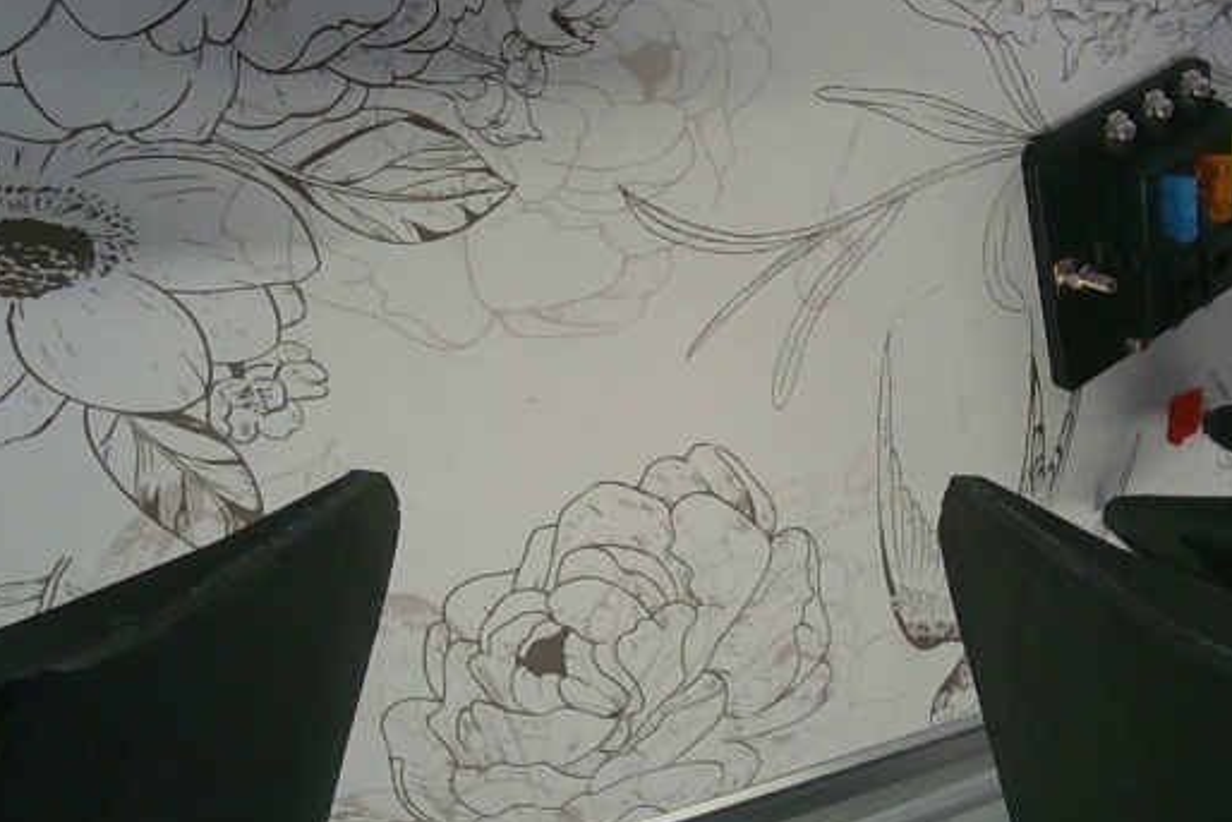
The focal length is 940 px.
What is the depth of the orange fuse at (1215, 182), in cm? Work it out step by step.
Real span ≈ 1.9 cm
Edge pixels: (1215, 154), (1215, 221)
Span in pixels = 221 - 154 = 67 px
Distance from the camera = focal length × real span / span in pixels = 940 × 1.9 / 67 = 26.7 cm
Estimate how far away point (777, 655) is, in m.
0.295
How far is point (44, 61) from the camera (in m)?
0.162
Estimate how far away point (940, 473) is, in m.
0.298
